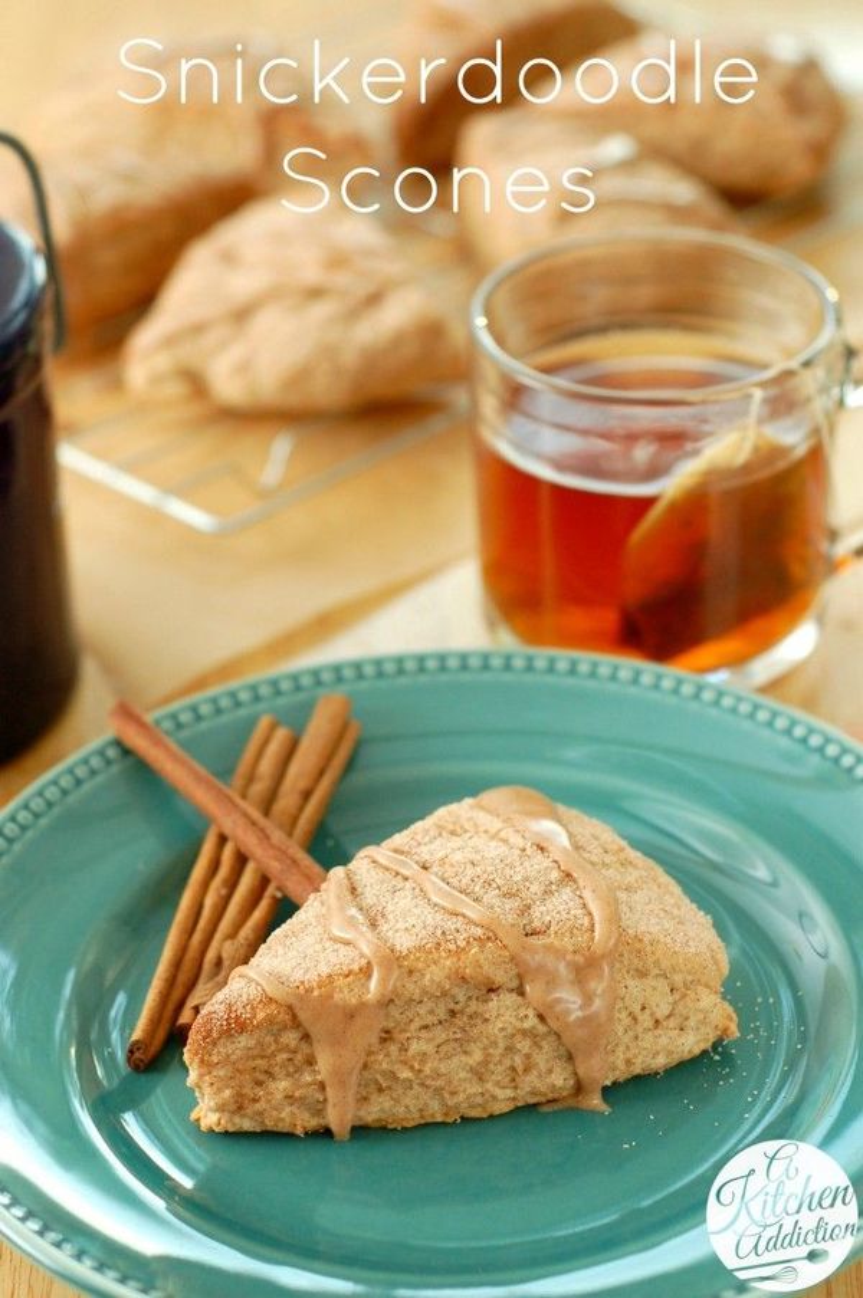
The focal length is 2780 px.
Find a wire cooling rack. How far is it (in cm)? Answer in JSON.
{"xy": [236, 446], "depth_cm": 76.7}
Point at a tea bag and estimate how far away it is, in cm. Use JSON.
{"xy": [714, 544], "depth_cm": 61.5}
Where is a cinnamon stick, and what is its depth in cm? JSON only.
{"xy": [187, 917], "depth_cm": 55.1}
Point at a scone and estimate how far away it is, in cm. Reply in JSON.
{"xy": [462, 982], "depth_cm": 50.8}
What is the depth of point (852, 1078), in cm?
50.2
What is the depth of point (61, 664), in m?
0.645
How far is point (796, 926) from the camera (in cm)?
54.2
